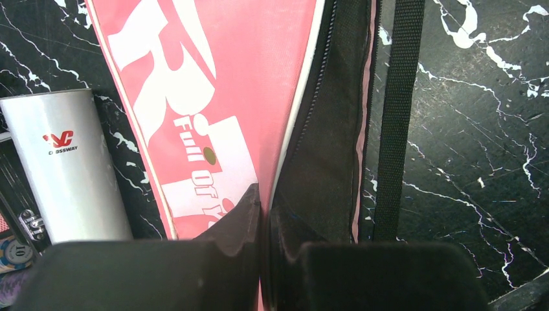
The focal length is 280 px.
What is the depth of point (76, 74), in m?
0.268
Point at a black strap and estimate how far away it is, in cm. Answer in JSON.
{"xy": [408, 15], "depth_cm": 19.0}
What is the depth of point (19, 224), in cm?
29.5
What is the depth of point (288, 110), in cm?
9.6
